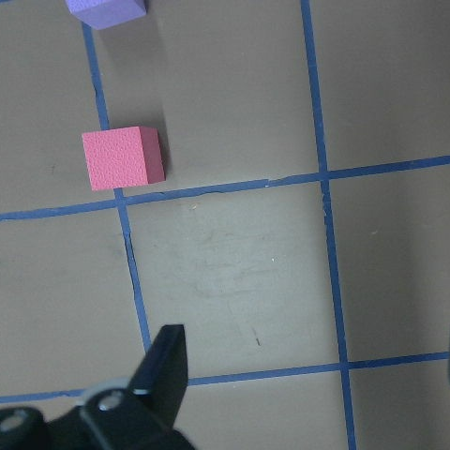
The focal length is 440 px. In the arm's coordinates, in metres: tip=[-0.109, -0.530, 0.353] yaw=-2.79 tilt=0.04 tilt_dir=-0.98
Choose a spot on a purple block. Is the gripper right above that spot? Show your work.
Purple block: pixel (100, 14)
Spot straight below the gripper: (306, 206)
Error right in the image ≈ -0.205 m
Error up in the image ≈ 0.202 m
Image right, in the arm's axes = (cos(yaw), sin(yaw)) = (cos(-2.79), sin(-2.79)) = (-0.939, -0.344)
Image up, in the arm's axes = (-sin(yaw), cos(yaw)) = (0.344, -0.939)
Move = error right · image right + error up · image up = -0.205 · (-0.939, -0.344) + 0.202 · (0.344, -0.939) = (0.262, -0.119) m
Goal = tip + move = (-0.109, -0.530) + (0.262, -0.119) = (0.153, -0.649) m
Distance to move = √(0.262² + (-0.119)²) = 0.288 m
Lined up (within 0.02 m)? 0.288 ≥ 0.02, so no
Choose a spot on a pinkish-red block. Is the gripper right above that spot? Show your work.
Pinkish-red block: pixel (123, 157)
Spot straight below the gripper: (306, 206)
Error right in the image ≈ -0.185 m
Error up in the image ≈ 0.061 m
Image right, in the arm's axes = (cos(yaw), sin(yaw)) = (cos(-2.79), sin(-2.79)) = (-0.939, -0.344)
Image up, in the arm's axes = (-sin(yaw), cos(yaw)) = (0.344, -0.939)
Move = error right · image right + error up · image up = -0.185 · (-0.939, -0.344) + 0.061 · (0.344, -0.939) = (0.195, 0.006) m
Goal = tip + move = (-0.109, -0.530) + (0.195, 0.006) = (0.086, -0.524) m
Distance to move = √(0.195² + 0.006²) = 0.195 m
Lined up (within 0.02 m)? 0.195 ≥ 0.02, so no
